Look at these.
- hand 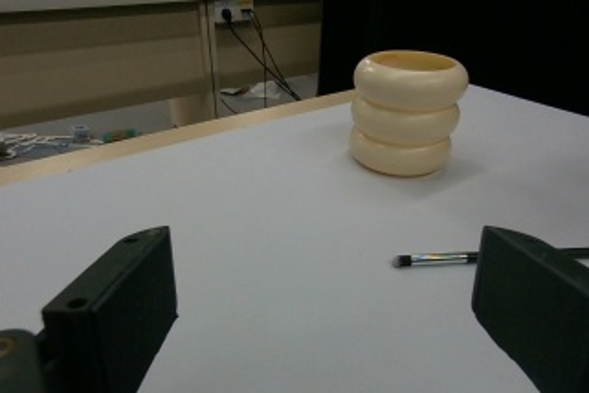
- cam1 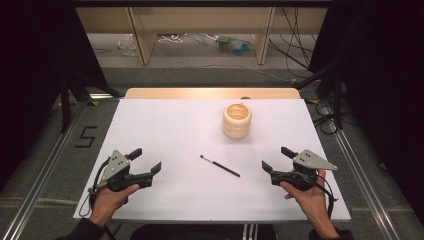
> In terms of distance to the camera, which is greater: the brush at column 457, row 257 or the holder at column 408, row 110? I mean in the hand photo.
holder
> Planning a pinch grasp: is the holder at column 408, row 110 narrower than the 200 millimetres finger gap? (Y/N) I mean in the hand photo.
Y
